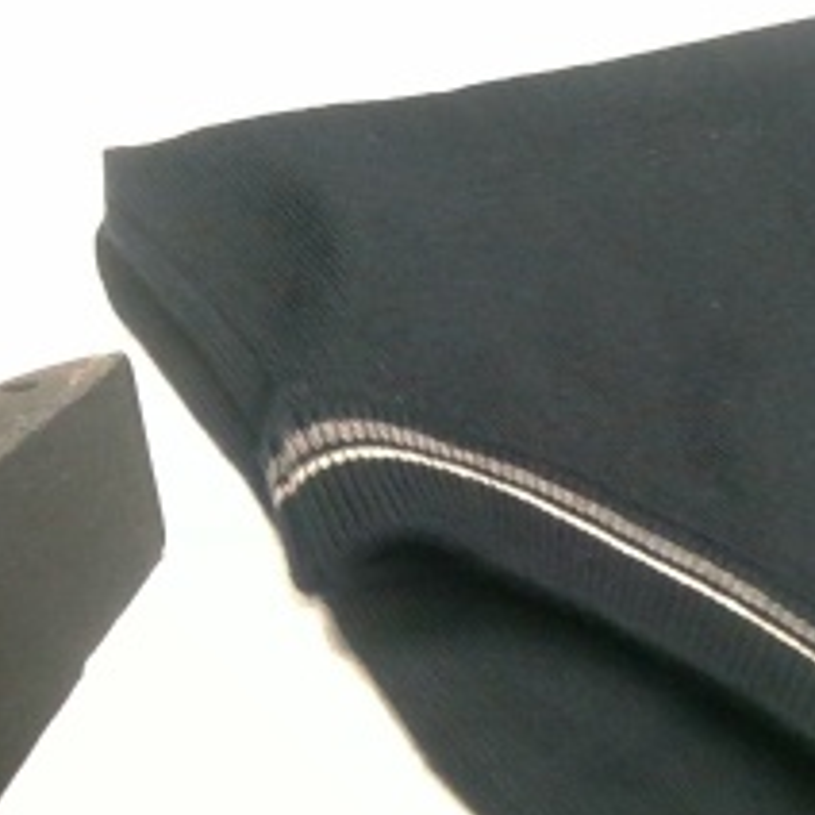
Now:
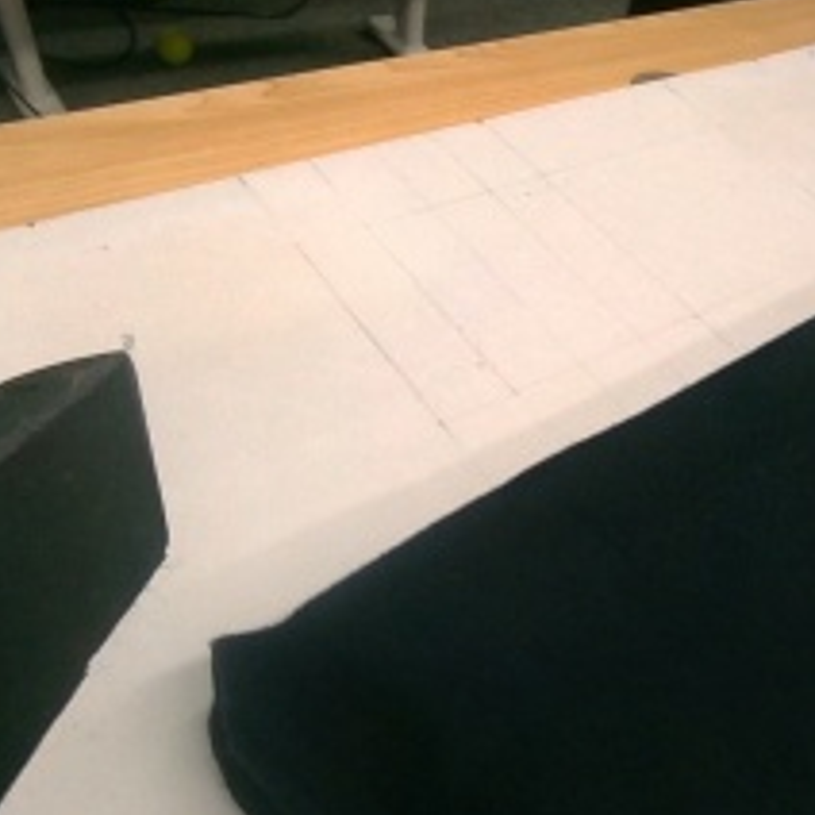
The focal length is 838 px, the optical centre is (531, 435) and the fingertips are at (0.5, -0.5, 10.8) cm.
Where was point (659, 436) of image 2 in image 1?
[606, 81]
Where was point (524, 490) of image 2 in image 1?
[457, 98]
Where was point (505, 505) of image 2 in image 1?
[436, 104]
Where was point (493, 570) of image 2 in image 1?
[418, 153]
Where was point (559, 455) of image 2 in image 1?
[497, 82]
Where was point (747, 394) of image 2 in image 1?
[706, 66]
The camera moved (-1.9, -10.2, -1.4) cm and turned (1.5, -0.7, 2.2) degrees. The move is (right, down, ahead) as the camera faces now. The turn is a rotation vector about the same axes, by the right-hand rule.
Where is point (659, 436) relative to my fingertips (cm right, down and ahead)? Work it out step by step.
Match in image 1: (606, 81)
Lens distortion: small
Corrected for the turn = (606, 81) rotated by (-1.5, 0.7, -2.2) degrees = (602, 103)
Disparity in y = 103 − 436 = -333 px
Pixels from centre = 103 − 435 = -332 px
Depth = (focal length × move down − pixels from centre × move ahead) / disparity = (838 × (-10.2) − (-332) × (-1.4)) / (-333) = (-8547.6 − 464.8) / (-333) = -9012.4 / (-333) = 27.1 cm
Right of the camera = (x − centre x) × depth / focal length = (659 − 531) × 27.1 / 838 = 4.1 cm
Down from the camera = (y − centre y) × depth / focal length = (436 − 435) × 27.1 / 838 = 0.0 cm
From the fingertips = (right, down, depth) − fingertips = (4.1, 0.0, 27.1) − (0.5, -0.5, 10.8) = (3.6, 0.5, 16.3) cm
If I closed now, would that point be between the fingertips? no
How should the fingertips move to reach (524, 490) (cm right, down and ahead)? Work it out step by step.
Match in image 1: (457, 98)
Lens distortion: small
Corrected for the turn = (457, 98) rotated by (-1.5, 0.7, -2.2) degrees = (456, 126)
Disparity in y = 126 − 490 = -364 px
Pixels from centre = 126 − 435 = -309 px
Depth = (focal length × move down − pixels from centre × move ahead) / disparity = (838 × (-10.2) − (-309) × (-1.4)) / (-364) = (-8547.6 − 432.6) / (-364) = -8980.2 / (-364) = 24.7 cm
Right of the camera = (x − centre x) × depth / focal length = (524 − 531) × 24.7 / 838 = -0.2 cm
Down from the camera = (y − centre y) × depth / focal length = (490 − 435) × 24.7 / 838 = 1.6 cm
From the fingertips = (right, down, depth) − fingertips = (-0.2, 1.6, 24.7) − (0.5, -0.5, 10.8) = (-0.7, 2.1, 13.9) cm
If I closed now, would that point be between the fingertips? no
